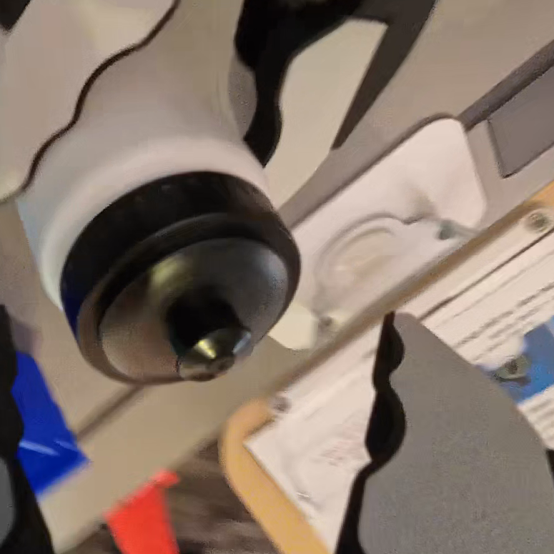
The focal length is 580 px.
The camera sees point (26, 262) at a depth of 374mm.
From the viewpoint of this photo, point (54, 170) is 148mm away.
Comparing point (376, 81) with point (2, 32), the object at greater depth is point (376, 81).
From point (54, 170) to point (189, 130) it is 37mm.
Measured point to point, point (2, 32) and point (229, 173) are 60mm apart.
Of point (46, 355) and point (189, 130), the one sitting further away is point (46, 355).
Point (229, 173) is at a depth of 151mm.
